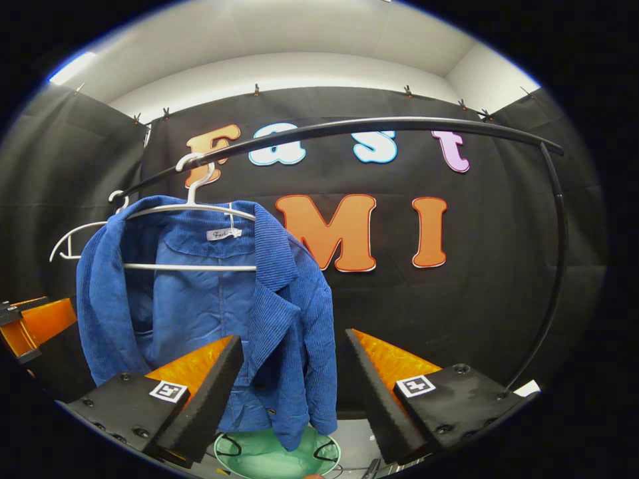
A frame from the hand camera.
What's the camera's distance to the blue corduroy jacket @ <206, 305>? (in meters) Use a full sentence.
In camera coordinates, the blue corduroy jacket @ <206, 305> has a depth of 0.289 m.

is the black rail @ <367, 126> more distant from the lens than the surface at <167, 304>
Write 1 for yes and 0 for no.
0

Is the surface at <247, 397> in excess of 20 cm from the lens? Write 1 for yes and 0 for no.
1

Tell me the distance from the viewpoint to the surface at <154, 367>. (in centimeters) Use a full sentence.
The camera sees the surface at <154, 367> at a depth of 21.4 cm.

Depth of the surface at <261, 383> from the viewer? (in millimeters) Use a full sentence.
In this image, the depth of the surface at <261, 383> is roughly 324 mm.

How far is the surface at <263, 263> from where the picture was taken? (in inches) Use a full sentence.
The camera is separated from the surface at <263, 263> by 11.2 in.

